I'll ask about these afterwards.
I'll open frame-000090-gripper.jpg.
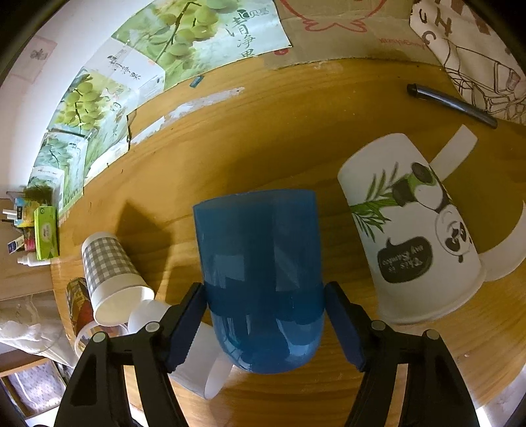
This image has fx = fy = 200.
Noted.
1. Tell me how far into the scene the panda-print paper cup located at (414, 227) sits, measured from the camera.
The panda-print paper cup located at (414, 227) sits about 0.069 m away.
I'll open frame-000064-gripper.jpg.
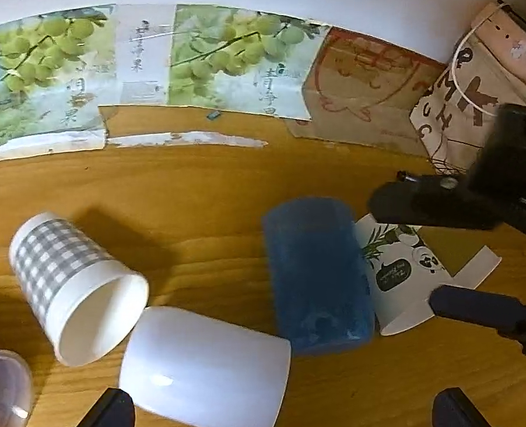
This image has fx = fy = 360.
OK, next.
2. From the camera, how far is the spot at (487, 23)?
Depth: 0.296 m.
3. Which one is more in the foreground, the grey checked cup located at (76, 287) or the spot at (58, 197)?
Going with the grey checked cup located at (76, 287).
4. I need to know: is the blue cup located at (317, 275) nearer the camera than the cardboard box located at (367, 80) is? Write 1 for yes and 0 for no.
1
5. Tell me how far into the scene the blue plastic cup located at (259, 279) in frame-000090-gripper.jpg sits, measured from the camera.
0.089 m.
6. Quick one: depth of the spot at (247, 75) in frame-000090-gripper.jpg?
It's about 0.147 m away.
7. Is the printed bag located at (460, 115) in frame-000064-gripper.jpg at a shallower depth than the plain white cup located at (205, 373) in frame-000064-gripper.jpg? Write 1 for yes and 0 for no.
0
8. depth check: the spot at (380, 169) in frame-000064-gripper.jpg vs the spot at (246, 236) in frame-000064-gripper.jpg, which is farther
The spot at (380, 169) in frame-000064-gripper.jpg lies farther out.
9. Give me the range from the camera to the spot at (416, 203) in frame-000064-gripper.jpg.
Roughly 0.116 m from the viewpoint.
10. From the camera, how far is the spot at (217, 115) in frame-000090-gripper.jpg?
Somewhere near 0.157 m.
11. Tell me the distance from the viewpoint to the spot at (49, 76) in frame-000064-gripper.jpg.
0.320 m from the camera.
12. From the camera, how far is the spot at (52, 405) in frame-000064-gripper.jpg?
It's about 0.180 m away.
